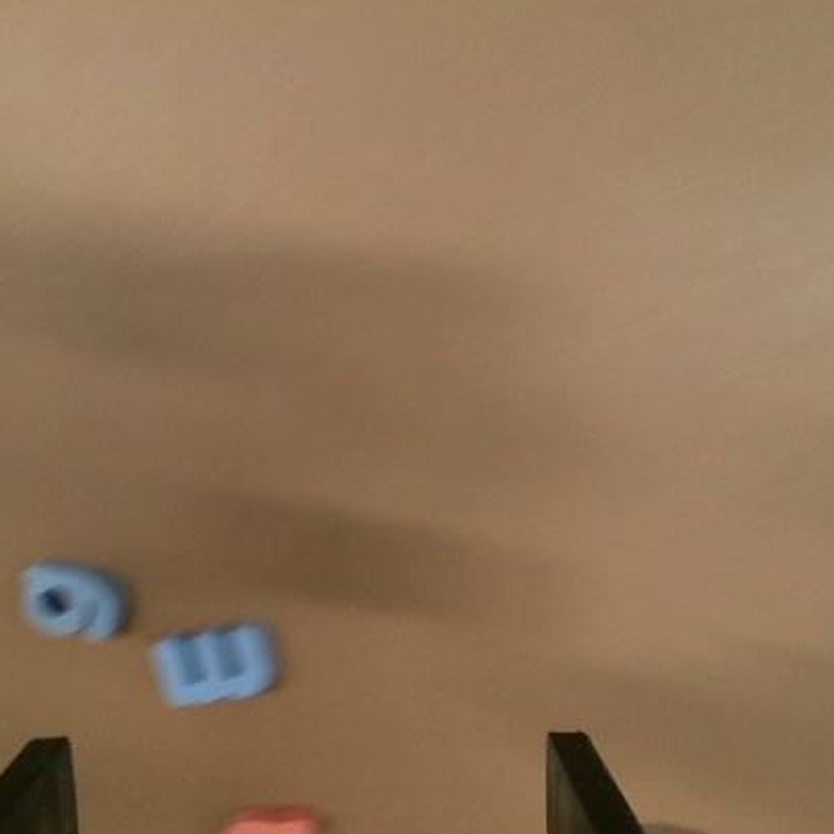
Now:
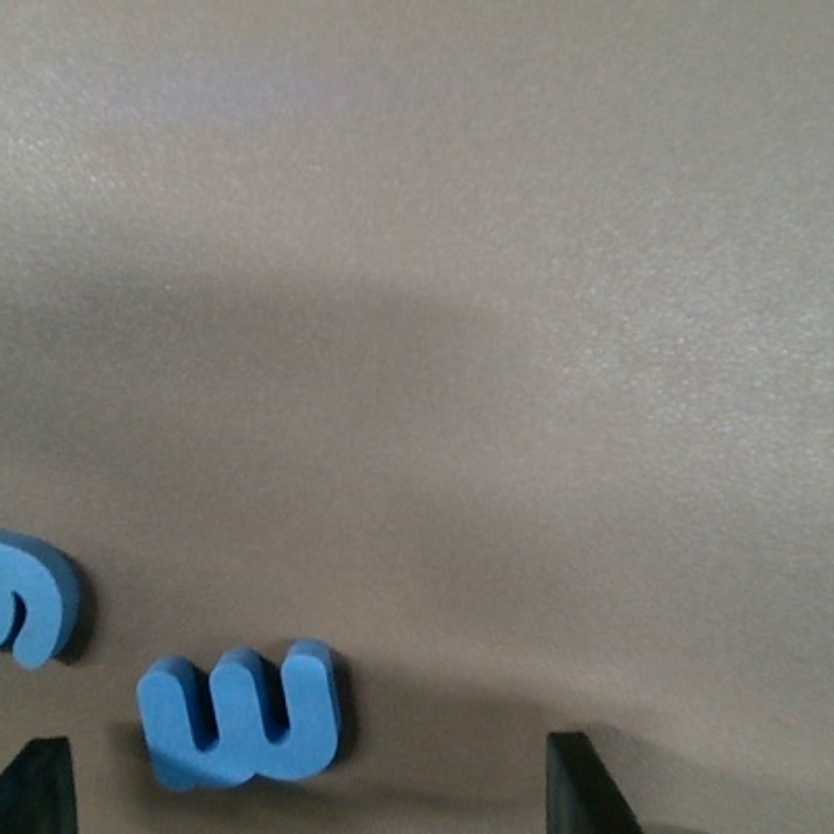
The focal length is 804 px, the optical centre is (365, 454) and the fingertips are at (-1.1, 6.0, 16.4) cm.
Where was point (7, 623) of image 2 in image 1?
[83, 617]
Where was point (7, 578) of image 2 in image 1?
[83, 591]
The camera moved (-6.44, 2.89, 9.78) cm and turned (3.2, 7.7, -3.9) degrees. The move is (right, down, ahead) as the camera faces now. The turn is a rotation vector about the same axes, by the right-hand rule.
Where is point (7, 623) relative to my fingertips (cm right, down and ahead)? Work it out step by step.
In image 1: (83, 617)
Lens distortion: small
With the camera's turn undone = (83, 617) rotated by (-3.2, -7.7, 3.9) degrees = (-63, 651)
Shift in x = -63 - 7 = -70 px
Pixels from centre = -63 - 365 = -428 px
Depth = (focal length * move right - pixels from centre * move ahead) / shift = (804 * (-6.44) - (-428) * 9.78) / (-70) = (-5177.76 - (-4185.84)) / (-70) = -991.92 / (-70) = 14.2 cm
Right of the camera = (x - centre x) * depth / focal length = (7 - 365) * 14.2 / 804 = -6.3 cm
Down from the camera = (y - centre y) * depth / focal length = (623 - 454) * 14.2 / 804 = 3.0 cm
Offset = (right, down, depth) - fingertips = (-6.3, 3.0, 14.2) - (-1.1, 6.0, 16.4) = (-5.2, -3.0, -2.2) cm
Between the fingers? no
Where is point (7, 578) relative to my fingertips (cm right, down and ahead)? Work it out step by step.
In image 1: (83, 591)
Lens distortion: small
With the camera's turn undone = (83, 591) rotated by (-3.2, -7.7, 3.9) degrees = (-60, 623)
Shift in x = -60 - 7 = -67 px
Pixels from centre = -60 - 365 = -425 px
Depth = (focal length * move right - pixels from centre * move ahead) / shift = (804 * (-6.44) - (-425) * 9.78) / (-67) = (-5177.76 - (-4156.5)) / (-67) = -1021.26 / (-67) = 15.2 cm
Right of the camera = (x - centre x) * depth / focal length = (7 - 365) * 15.2 / 804 = -6.8 cm
Down from the camera = (y - centre y) * depth / focal length = (578 - 454) * 15.2 / 804 = 2.3 cm
Offset = (right, down, depth) - fingertips = (-6.8, 2.3, 15.2) - (-1.1, 6.0, 16.4) = (-5.7, -3.7, -1.2) cm
Between the fingers? no
